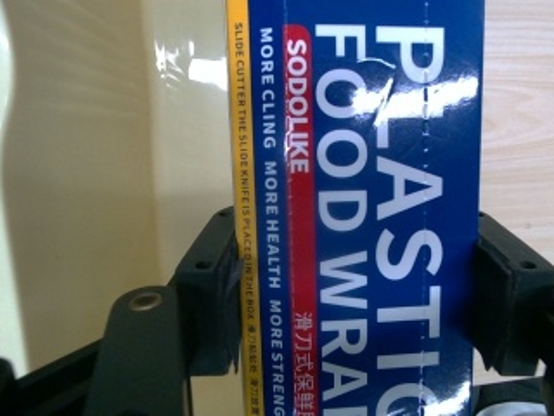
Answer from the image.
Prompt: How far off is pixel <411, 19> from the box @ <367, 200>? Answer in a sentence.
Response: My estimate is 3.9 centimetres.

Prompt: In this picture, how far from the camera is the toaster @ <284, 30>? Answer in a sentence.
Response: I don't see any toaster in this image.

